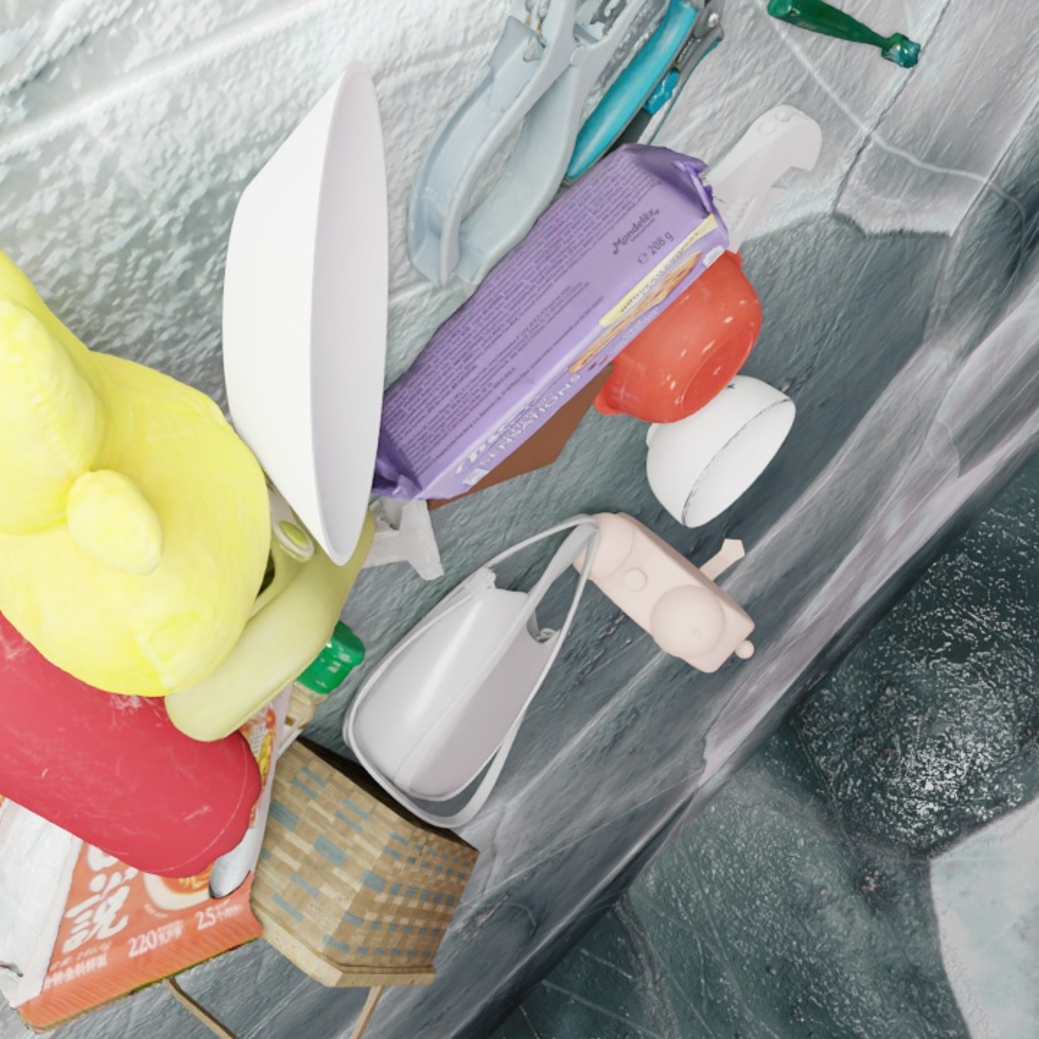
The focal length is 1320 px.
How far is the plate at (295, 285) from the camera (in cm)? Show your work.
Endpoints: (346, 69), (346, 561)
Real span ≈ 17.6 cm
Span in pixels = 561 − 69 = 492 px
Distance = focal length × real span / span in pixels = 1320 × 17.6 / 492 = 47.2 cm
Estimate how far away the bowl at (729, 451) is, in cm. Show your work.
Endpoints: (650, 489), (795, 407)
Real span ≈ 11.7 cm
Span in pixels = √((795 − 650)² + (489 − 407)²) = 167 px
Distance = focal length × real span / span in pixels = 1320 × 11.7 / 167 = 92.5 cm
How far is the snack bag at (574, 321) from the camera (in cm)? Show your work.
Endpoints: (373, 488), (705, 163)
Real span ≈ 21.0 cm
Span in pixels = √((705 − 373)² + (488 − 163)²) = 465 px
Distance = focal length × real span / span in pixels = 1320 × 21.0 / 465 = 59.6 cm
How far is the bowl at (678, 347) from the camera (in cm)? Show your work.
Endpoints: (598, 411), (743, 271)
Real span ≈ 12.5 cm
Span in pixels = √((743 − 598)² + (411 − 271)²) = 202 px
Distance = focal length × real span / span in pixels = 1320 × 12.5 / 202 = 81.7 cm
